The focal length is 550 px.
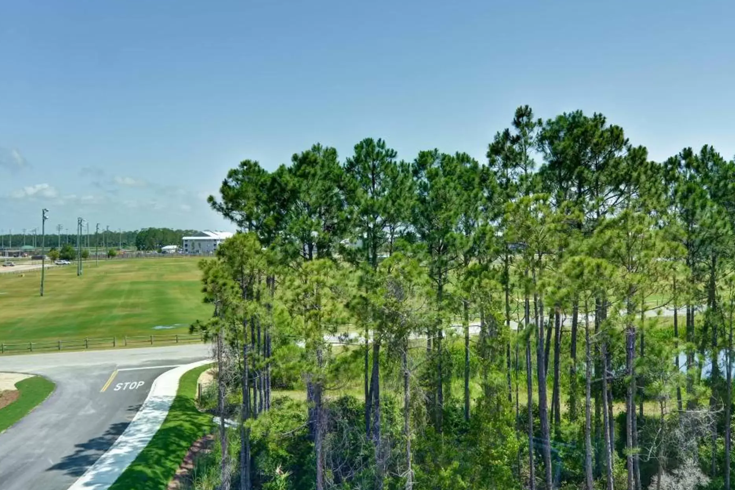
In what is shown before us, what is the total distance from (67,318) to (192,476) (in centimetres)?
4564

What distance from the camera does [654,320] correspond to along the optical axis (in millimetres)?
19387

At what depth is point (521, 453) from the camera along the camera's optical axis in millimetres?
23481

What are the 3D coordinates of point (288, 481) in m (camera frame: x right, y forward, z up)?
(-3.45, 24.86, -10.62)

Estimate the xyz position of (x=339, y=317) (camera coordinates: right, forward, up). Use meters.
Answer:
(-0.76, 16.26, -2.14)

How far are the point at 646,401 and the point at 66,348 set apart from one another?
4552cm

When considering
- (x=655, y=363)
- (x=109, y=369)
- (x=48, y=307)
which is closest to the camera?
(x=655, y=363)

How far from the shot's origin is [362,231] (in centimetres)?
2476

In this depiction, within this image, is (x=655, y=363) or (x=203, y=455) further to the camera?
(x=203, y=455)

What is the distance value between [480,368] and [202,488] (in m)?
13.6

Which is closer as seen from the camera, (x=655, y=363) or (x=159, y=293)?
(x=655, y=363)

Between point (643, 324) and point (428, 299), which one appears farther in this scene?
point (643, 324)

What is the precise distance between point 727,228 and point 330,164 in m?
17.5

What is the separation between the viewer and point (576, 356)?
2498 cm

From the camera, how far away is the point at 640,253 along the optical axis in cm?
1660

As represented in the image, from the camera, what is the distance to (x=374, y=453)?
22.3 meters

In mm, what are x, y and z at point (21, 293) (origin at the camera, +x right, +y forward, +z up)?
(-48246, 81891, -6870)

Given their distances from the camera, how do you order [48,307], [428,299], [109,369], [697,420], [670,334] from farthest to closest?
1. [48,307]
2. [109,369]
3. [670,334]
4. [697,420]
5. [428,299]

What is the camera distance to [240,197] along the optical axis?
25810 mm

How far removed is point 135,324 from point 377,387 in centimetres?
4596

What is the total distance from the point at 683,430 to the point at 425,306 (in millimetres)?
15285

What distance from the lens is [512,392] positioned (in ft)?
92.9

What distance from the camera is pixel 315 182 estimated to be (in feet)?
81.1
